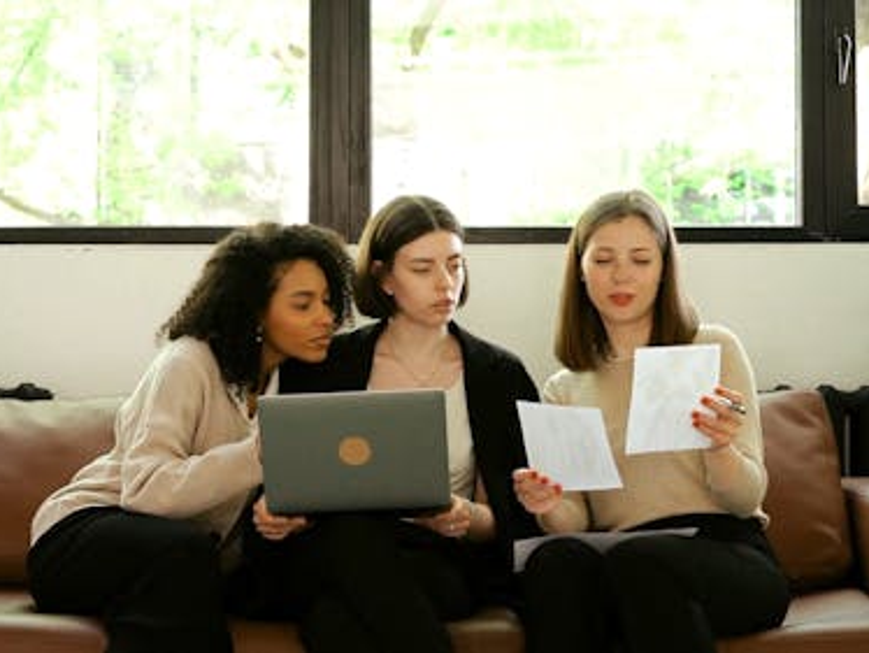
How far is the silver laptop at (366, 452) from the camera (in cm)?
182.1
